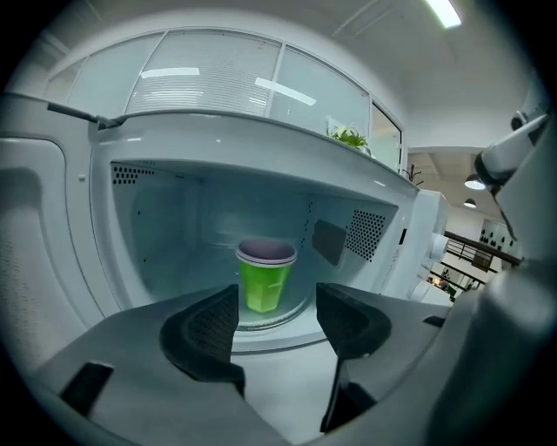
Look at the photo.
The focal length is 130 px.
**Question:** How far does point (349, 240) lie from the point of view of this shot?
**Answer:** I'd say 214 millimetres.

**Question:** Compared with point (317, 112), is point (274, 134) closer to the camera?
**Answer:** yes

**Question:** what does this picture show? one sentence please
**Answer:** a robot gripper is reaching toward a green cup sitting inside an open white microwave.

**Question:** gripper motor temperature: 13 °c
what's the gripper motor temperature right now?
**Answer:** the gripper motor is at 13 °c.

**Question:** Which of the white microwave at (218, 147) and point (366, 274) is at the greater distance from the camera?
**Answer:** Point (366, 274) is the farther one.

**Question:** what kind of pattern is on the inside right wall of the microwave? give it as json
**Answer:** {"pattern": "grid of small dark holes"}

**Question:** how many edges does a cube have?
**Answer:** a cube has 12 edges.

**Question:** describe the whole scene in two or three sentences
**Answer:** a wide fisheye view looks past two dark gripper fingers into an open microwave with a green cup in it. behind and above it there are glass panels and a bit of green plant. off to the right you can see more of a bright white room with hanging lamps.

